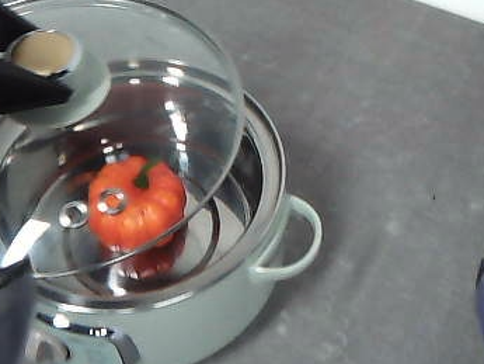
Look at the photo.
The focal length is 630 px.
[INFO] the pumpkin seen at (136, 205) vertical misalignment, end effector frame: down: 146 millimetres
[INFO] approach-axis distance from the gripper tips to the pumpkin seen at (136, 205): 331 millimetres
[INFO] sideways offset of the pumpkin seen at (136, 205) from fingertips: left: 94 millimetres
